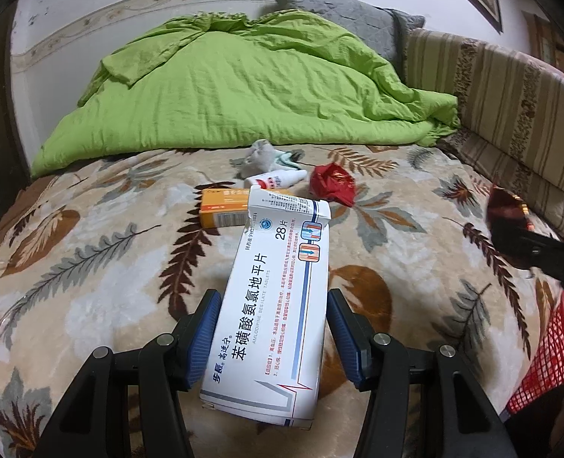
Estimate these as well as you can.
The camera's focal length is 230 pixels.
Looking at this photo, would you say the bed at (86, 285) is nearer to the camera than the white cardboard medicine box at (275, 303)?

No.

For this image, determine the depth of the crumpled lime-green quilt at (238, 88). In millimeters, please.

468 millimeters.

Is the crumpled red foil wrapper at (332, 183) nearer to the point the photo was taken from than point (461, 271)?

No.

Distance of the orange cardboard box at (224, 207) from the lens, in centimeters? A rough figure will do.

24 centimeters.

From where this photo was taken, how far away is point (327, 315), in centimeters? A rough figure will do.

11 centimeters.

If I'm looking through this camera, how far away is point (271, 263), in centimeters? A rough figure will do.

12 centimeters.

